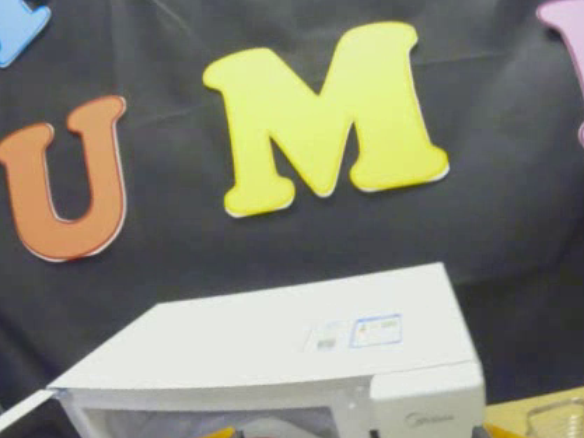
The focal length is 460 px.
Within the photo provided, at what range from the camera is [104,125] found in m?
0.741

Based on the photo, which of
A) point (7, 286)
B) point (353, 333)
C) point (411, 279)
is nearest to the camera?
point (353, 333)

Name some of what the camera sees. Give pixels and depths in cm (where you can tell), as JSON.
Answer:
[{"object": "white microwave", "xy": [280, 364], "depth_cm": 36.6}, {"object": "wire basket", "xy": [577, 430]}]

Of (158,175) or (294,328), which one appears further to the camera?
(158,175)

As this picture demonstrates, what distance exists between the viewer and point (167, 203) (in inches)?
29.76

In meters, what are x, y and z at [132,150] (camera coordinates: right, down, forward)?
(-0.281, -0.140, 0.746)

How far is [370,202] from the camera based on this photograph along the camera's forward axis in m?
0.703

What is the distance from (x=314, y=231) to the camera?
72.8 centimetres

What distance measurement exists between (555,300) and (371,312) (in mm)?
394

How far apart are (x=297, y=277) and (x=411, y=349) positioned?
1.323 ft

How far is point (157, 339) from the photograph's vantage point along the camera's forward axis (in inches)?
19.65

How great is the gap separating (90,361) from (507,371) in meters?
0.653

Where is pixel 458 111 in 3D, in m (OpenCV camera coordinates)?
(0.260, -0.201, 0.661)

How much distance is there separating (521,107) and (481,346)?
457 millimetres

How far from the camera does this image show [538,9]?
1.953 ft

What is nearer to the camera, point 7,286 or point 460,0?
point 460,0

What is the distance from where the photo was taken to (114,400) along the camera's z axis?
372mm

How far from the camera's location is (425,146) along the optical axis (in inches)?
26.81
